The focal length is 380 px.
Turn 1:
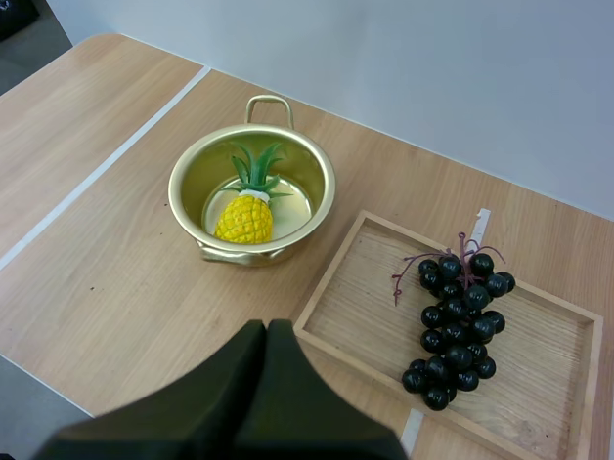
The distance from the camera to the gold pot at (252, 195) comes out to 40 cm.
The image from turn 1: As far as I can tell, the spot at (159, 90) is 56 cm from the camera.
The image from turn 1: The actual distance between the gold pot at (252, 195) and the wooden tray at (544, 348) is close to 33 cm.
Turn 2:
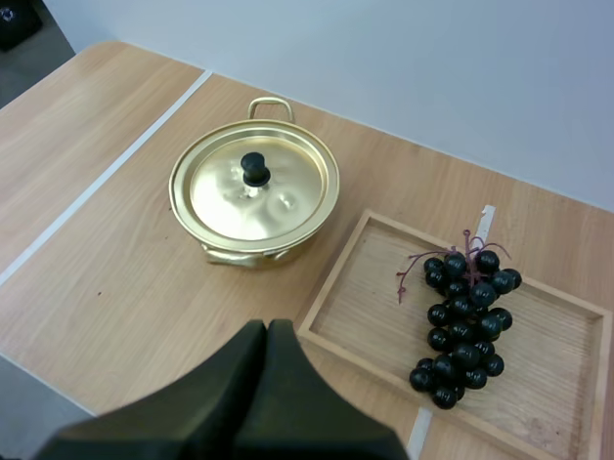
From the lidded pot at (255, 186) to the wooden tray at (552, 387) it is 33 cm.
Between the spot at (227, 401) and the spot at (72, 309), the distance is 40 cm.
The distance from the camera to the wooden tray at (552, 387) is 34 cm.
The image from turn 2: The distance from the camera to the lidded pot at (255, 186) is 37 cm.
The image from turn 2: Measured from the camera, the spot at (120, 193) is 47 cm away.
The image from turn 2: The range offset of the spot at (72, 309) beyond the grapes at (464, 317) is 6 cm.
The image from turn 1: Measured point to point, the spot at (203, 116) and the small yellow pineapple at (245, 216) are 23 cm apart.
